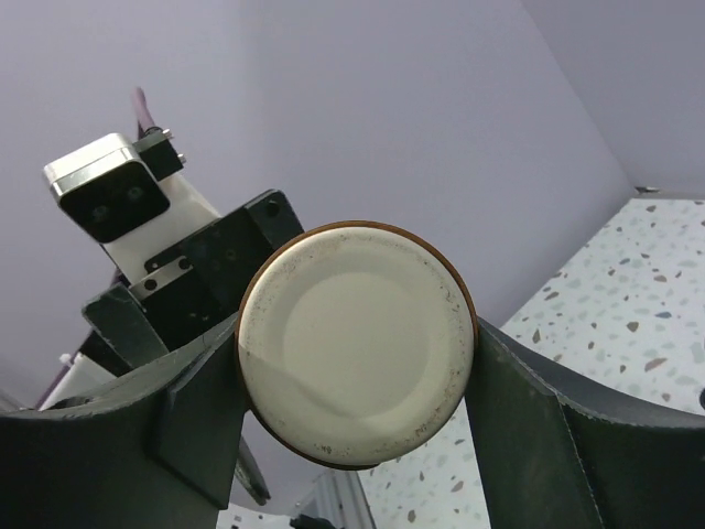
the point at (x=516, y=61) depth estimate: 730 millimetres
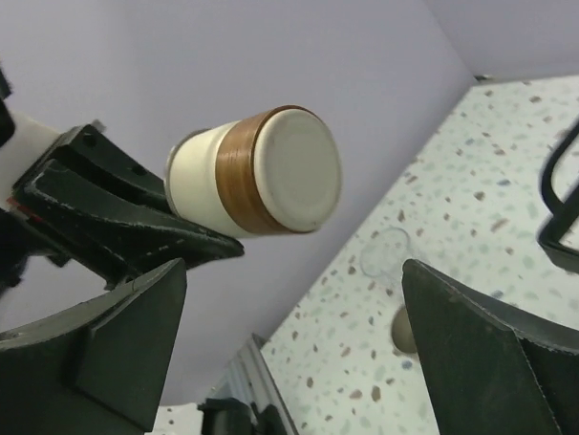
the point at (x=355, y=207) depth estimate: 790 millimetres
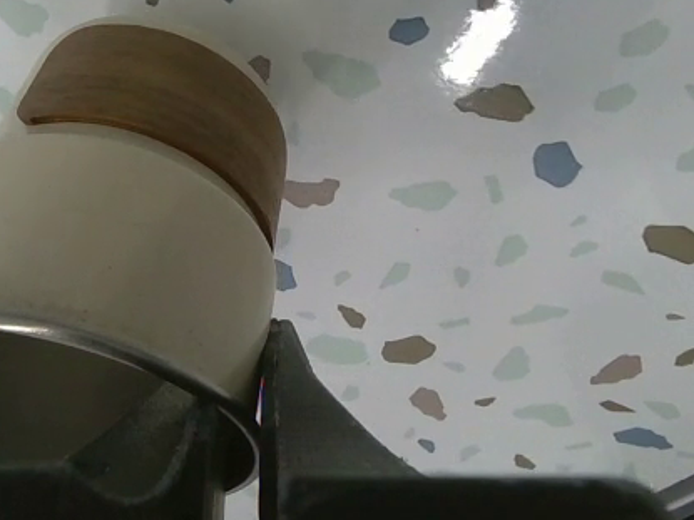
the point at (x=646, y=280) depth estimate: 209 millimetres
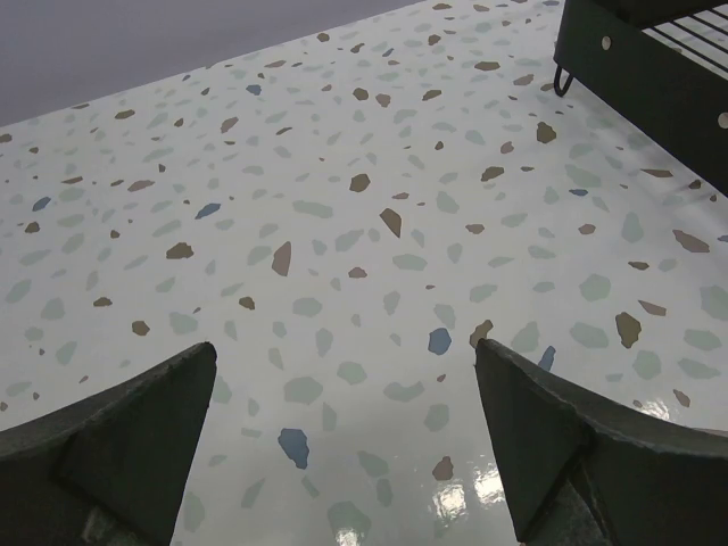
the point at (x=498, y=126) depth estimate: 331 millimetres
